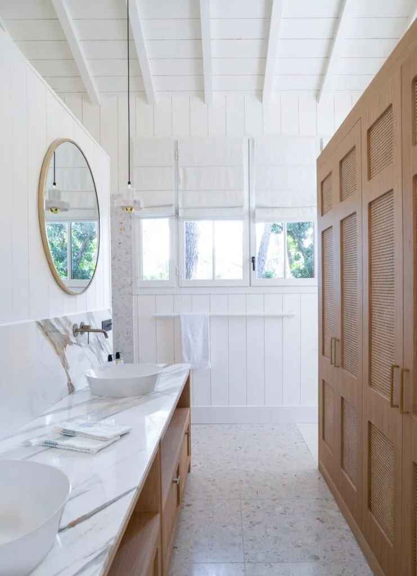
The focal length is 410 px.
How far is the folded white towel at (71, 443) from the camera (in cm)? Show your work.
Edges: (26, 441), (108, 446)
Actual size ≈ 24.2 cm
Apparent size = √((108 - 26)² + (446 - 441)²) = 82 px
Distance = focal length · actual size / apparent size = 410 · 24.2 / 82 = 121.0 cm
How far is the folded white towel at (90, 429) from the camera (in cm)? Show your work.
Edges: (61, 425), (128, 433)
Actual size ≈ 21.4 cm
Apparent size = √((128 - 61)² + (433 - 425)²) = 67 px
Distance = focal length · actual size / apparent size = 410 · 21.4 / 67 = 131.0 cm
